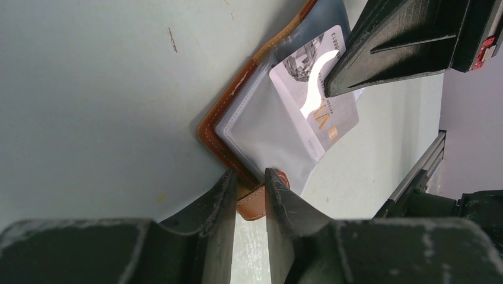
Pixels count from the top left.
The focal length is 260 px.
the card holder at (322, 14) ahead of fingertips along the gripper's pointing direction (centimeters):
9.3
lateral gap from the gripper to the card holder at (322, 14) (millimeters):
right: 49
